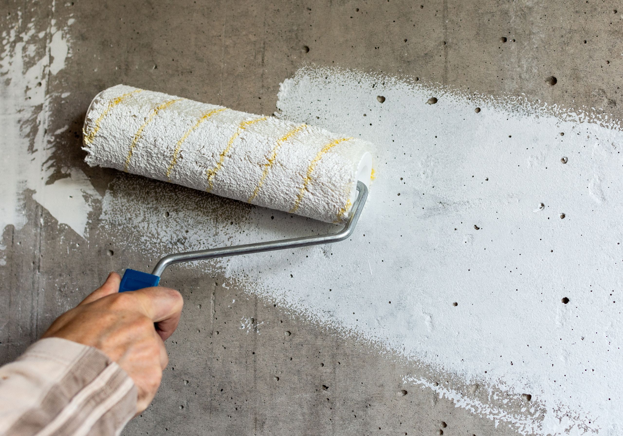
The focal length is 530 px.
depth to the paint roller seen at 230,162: 18in
